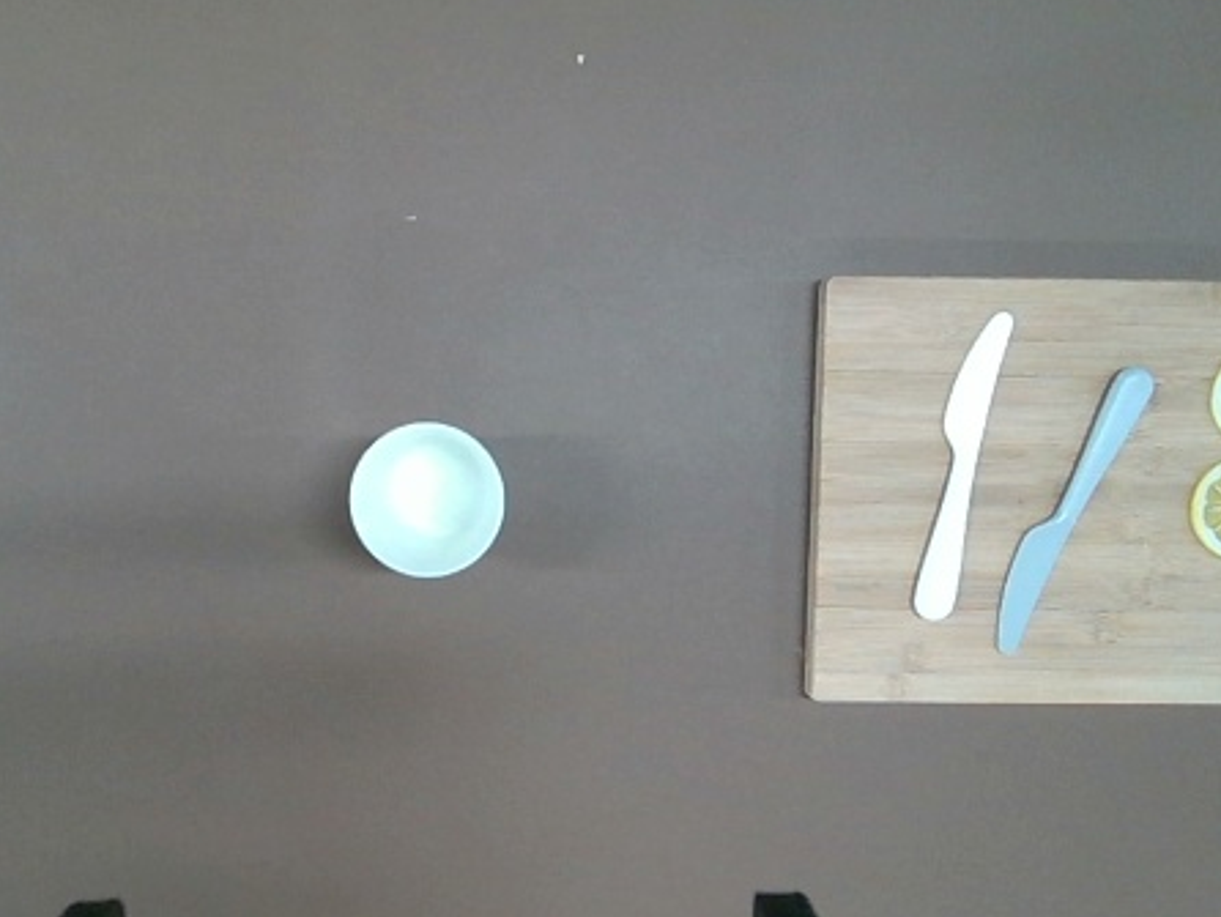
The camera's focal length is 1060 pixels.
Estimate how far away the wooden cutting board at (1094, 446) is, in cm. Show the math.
Actual size ≈ 23.6 cm
Edges: (1091, 701), (1097, 282)
Apparent size = √((1097 - 1091)² + (701 - 282)²) = 419 px
Depth = focal length · actual size / apparent size = 1060 · 23.6 / 419 = 59.7 cm
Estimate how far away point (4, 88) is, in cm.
58.0
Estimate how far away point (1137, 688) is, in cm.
60.3
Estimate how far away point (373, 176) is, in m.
0.586
